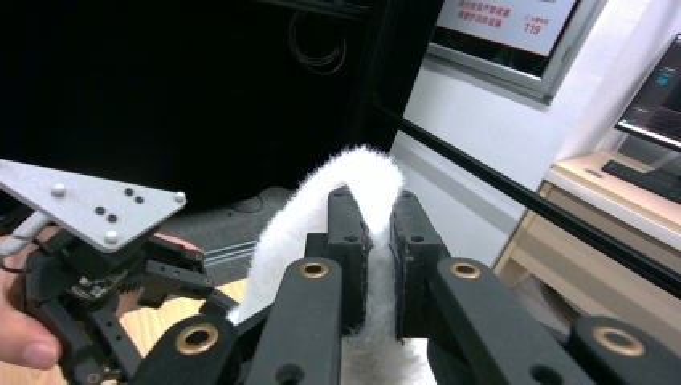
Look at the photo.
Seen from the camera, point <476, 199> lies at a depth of 1.4 metres.
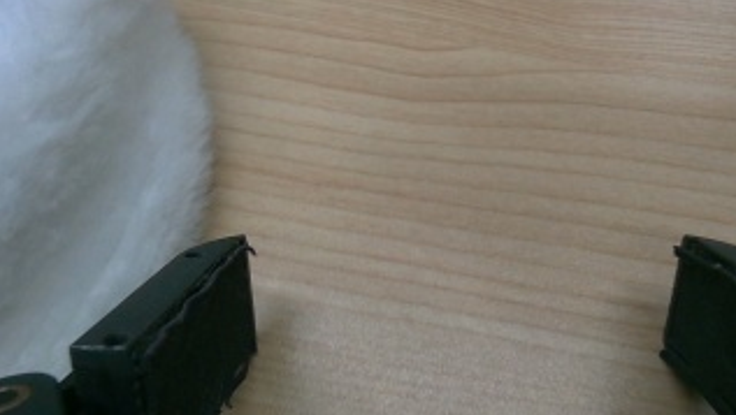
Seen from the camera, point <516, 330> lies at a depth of 0.1 metres.
